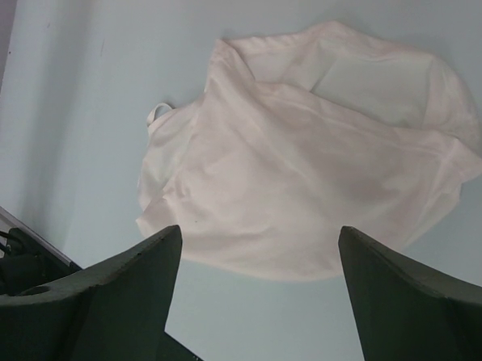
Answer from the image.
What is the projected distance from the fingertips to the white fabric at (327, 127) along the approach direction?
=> 6.2 inches
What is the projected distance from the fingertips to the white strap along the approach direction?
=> 9.6 inches
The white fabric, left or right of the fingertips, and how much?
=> right: 2.5 inches
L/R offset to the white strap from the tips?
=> left: 5.4 inches
